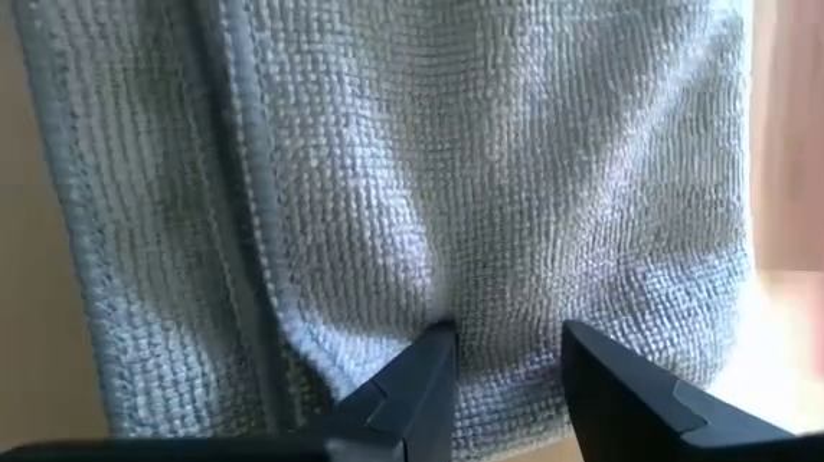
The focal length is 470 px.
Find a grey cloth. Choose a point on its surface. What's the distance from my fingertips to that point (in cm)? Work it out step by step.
Where the fingertips would meet: at (509, 340), depth ≈ 10.9 cm
Grey cloth: at (353, 170), depth ≈ 9.7 cm
Ahead = object depth - fingertip depth = 9.7 - 10.9 = -1.2 cm
Right of the fingertips ≈ -3.4 cm
Down from the fingertips ≈ -3.7 cm
Total distance = √(ahead² + right² + down²) = √((-1.2)² + (-3.4)² + (-3.7)²) = 5.2 cm
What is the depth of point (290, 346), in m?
0.094
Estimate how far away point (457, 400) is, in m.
0.109
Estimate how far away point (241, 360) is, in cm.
9.4
